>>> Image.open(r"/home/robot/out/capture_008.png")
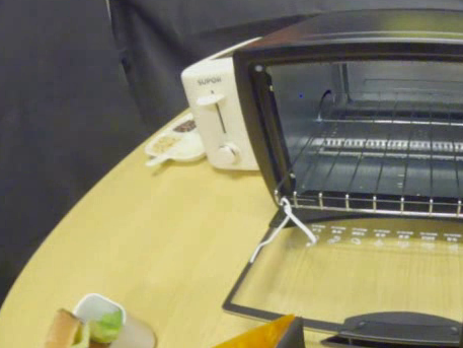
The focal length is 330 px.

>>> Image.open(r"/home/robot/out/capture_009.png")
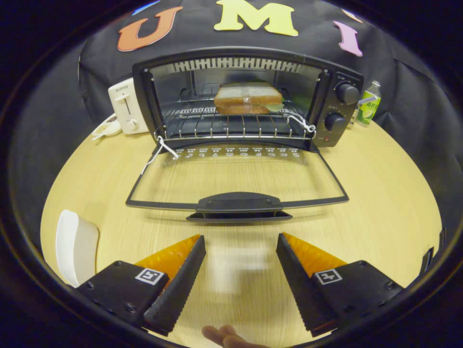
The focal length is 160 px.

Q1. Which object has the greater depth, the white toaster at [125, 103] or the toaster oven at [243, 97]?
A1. I'd go with the white toaster.

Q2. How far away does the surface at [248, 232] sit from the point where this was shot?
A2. Its depth is about 16.2 cm.

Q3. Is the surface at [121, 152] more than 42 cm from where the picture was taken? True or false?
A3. false

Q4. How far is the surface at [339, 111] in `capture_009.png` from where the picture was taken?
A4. About 17.2 cm.

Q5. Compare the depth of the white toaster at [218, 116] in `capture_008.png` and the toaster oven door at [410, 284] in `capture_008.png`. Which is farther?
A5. The white toaster is deeper.

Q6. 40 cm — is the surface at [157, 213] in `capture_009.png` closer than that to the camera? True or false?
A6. true

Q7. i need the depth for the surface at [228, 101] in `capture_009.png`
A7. That's 19.6 cm.

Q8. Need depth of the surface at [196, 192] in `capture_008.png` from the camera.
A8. It's 41.3 cm away.

